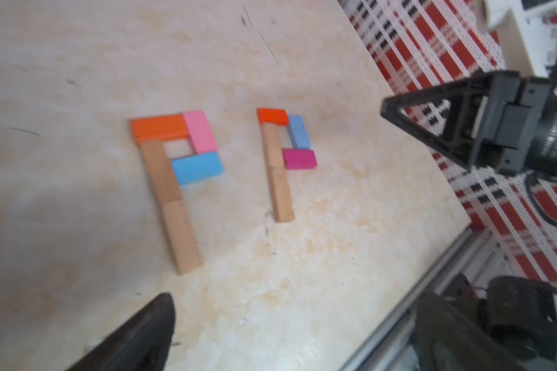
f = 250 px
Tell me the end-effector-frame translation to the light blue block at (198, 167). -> left 12.0 cm / down 5.5 cm / forward 21.6 cm
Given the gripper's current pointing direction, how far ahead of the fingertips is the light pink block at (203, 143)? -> 24.6 cm
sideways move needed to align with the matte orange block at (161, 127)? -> left 16.6 cm
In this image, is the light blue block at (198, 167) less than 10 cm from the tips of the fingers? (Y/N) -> N
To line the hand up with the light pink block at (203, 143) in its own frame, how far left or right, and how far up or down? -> left 12.1 cm / down 3.6 cm
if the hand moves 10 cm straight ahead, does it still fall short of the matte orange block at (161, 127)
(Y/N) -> Y
